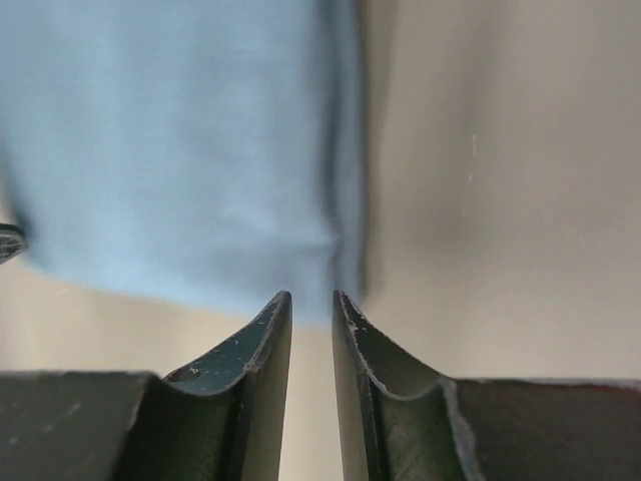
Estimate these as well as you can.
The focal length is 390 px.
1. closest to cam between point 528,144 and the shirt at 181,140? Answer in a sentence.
Of the two, point 528,144 and the shirt at 181,140, the one nearest the camera is point 528,144.
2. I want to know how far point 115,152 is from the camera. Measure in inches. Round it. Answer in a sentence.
Relative to the camera, point 115,152 sits at a depth of 8in.
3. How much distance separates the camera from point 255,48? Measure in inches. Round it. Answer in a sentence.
The z-distance from the camera to point 255,48 is 7in.
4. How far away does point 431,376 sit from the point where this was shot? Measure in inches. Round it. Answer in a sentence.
Point 431,376 is at a depth of 3in.
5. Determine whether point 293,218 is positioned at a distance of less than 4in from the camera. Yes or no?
no
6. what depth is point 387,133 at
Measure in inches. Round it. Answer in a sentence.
From the look of it, point 387,133 is 6in from the camera.
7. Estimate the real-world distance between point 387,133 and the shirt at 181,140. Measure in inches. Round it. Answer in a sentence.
The 3D distance between point 387,133 and the shirt at 181,140 comes to 4in.
